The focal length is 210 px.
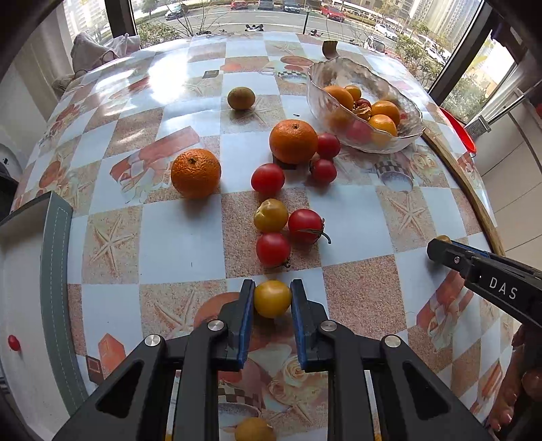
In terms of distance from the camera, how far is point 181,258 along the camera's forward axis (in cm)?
13.6

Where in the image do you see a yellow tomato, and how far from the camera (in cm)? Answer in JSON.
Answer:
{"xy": [271, 214], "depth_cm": 13.1}

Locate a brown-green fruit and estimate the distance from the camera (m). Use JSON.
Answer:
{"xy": [241, 97], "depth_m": 0.172}

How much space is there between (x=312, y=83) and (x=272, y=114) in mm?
59

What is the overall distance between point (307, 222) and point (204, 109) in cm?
16.4

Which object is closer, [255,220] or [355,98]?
[255,220]

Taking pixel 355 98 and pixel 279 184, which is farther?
pixel 355 98

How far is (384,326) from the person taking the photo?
0.131 meters

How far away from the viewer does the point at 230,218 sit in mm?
149

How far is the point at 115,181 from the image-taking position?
15.0 cm

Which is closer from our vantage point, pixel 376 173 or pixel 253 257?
pixel 253 257

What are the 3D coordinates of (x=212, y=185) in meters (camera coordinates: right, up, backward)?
(-0.042, 0.032, -0.139)

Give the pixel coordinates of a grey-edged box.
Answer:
[54,271]

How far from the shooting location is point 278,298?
0.109 meters

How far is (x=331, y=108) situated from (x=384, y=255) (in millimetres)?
126

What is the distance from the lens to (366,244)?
0.152 metres

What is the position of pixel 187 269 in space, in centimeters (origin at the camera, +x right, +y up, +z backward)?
(-5.9, -2.6, -13.4)

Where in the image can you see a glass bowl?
(318,78)

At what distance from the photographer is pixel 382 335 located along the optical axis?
12.9cm

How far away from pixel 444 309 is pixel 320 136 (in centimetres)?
19.8

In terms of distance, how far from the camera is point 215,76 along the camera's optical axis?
8.28 inches
